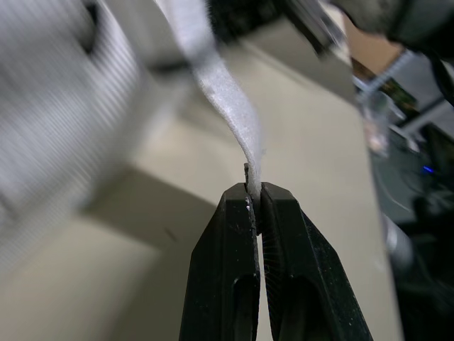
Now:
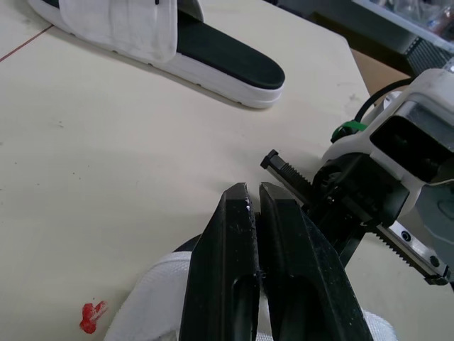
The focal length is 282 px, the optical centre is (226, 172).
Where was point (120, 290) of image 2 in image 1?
out of view
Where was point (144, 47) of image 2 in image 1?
out of view
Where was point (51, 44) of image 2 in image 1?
out of view
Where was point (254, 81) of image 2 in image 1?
out of view
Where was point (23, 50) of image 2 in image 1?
out of view
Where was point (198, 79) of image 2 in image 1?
out of view
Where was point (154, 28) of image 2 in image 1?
out of view
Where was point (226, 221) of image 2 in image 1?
on the gripper
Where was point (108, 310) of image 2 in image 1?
out of view
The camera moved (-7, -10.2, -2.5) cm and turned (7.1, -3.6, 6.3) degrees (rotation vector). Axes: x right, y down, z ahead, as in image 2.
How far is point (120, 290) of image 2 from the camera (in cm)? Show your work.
Same point in image 1: out of view, so can't triangulate
Estimated depth ≈ 14.6 cm
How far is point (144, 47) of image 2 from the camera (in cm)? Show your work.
Same point in image 1: out of view, so can't triangulate
Estimated depth ≈ 27.3 cm
